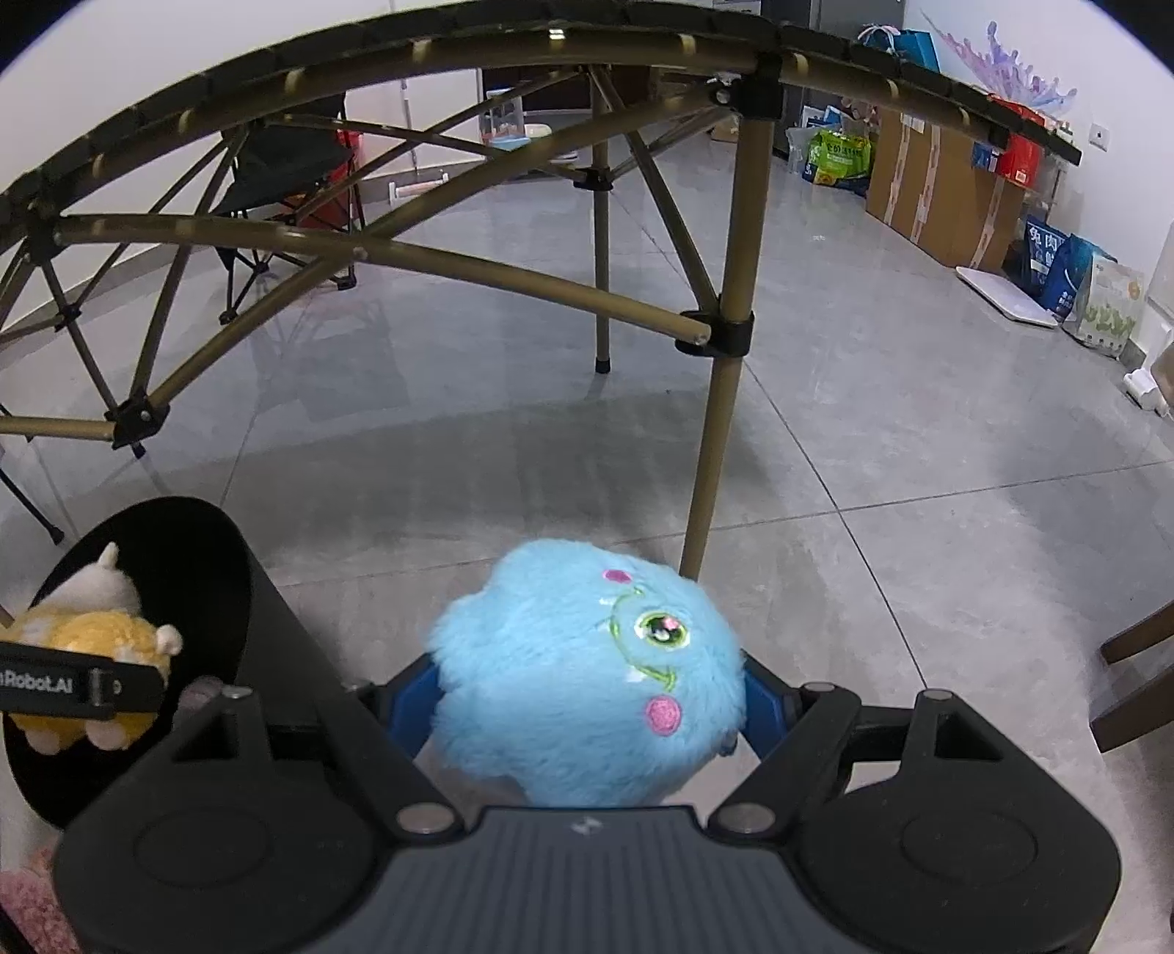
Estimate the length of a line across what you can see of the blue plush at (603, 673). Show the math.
Real span ≈ 7.1 cm
Opposite edges: (439, 673), (744, 673)
Span in the image = 744 − 439 = 305 px
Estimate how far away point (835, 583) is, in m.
0.56
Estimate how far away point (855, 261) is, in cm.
120.1
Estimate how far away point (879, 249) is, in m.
1.30
